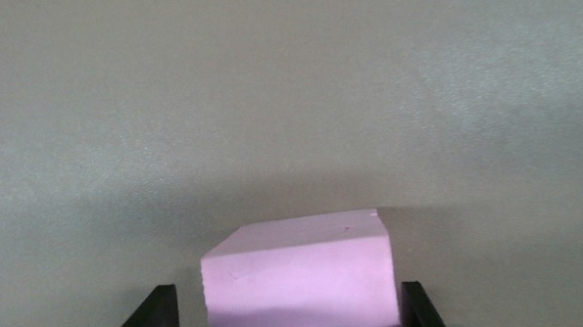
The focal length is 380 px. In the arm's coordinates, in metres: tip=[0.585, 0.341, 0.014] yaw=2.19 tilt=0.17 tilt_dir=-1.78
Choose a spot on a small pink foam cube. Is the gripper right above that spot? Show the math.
Small pink foam cube: at (301, 290)
Where the gripper would land: (290, 288)
Error right in the image ≈ 0.012 m
Error up in the image ≈ 0.016 m
Image right, in the arm's axes = (cos(yaw), sin(yaw)) = (cos(2.19), sin(2.19)) = (-0.580, 0.814)
Image up, in the arm's axes = (-sin(yaw), cos(yaw)) = (-0.814, -0.580)
Move = error right × image right + error up × image up = 0.012 × (-0.580, 0.814) + 0.016 × (-0.814, -0.580) = (-0.020, 0.000) m
Goal = tip + move = (0.585, 0.341) + (-0.020, 0.000) = (0.565, 0.341) m
Length of the move = √((-0.020)² + 0.000²) = 0.02000 m
Lined up (within 0.02 m)? 0.02000 ≥ 0.02, so no
